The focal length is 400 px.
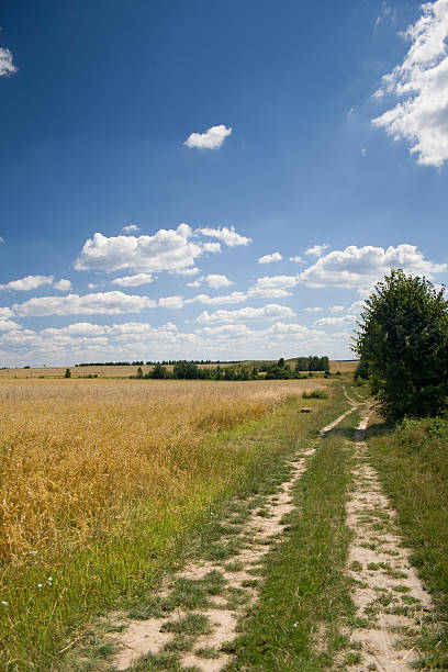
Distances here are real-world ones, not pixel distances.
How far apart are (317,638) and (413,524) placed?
145 inches

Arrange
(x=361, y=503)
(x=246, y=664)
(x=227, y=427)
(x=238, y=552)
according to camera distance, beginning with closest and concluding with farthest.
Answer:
(x=246, y=664) → (x=238, y=552) → (x=361, y=503) → (x=227, y=427)

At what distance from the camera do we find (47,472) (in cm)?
750

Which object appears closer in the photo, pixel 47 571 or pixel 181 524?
pixel 47 571

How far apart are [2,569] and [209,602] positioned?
2581 millimetres

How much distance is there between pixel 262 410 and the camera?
2262 cm

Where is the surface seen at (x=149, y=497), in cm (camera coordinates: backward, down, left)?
(-770, 312, 143)

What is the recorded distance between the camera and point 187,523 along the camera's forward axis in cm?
694

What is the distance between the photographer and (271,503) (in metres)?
8.34

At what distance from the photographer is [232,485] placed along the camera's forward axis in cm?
920

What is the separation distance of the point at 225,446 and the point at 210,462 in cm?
198

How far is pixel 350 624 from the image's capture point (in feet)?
13.3

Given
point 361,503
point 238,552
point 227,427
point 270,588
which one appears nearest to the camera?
point 270,588

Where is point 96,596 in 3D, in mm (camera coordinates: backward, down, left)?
(-4586, 2992, 1468)

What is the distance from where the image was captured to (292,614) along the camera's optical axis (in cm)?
416

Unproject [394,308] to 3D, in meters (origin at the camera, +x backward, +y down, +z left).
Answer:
(-19.83, -1.39, -8.47)

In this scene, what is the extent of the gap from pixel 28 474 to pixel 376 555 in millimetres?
5946

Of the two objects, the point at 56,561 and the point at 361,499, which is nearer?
the point at 56,561

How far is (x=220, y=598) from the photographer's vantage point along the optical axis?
15.2 feet

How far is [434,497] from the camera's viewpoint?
25.1 ft

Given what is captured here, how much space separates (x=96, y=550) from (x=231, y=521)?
2613mm

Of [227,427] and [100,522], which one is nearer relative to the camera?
[100,522]

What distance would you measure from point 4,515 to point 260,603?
12.2ft
